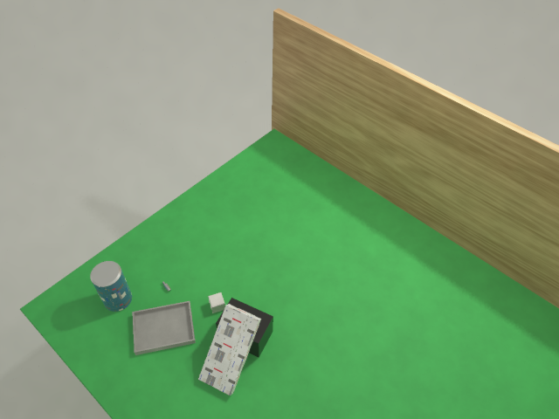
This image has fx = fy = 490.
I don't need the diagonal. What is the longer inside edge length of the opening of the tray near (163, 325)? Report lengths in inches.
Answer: 4.9 inches
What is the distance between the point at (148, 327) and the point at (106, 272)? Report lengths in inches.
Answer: 6.3 inches
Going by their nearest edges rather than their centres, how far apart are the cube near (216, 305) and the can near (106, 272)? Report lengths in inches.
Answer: 7.2 inches
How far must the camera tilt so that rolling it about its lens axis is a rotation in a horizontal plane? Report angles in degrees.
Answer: 39 degrees
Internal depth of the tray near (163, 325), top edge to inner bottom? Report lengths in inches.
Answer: 0.5 inches
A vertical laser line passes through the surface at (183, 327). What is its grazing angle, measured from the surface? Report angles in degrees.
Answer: 90 degrees
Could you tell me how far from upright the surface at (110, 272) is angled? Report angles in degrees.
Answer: 90 degrees
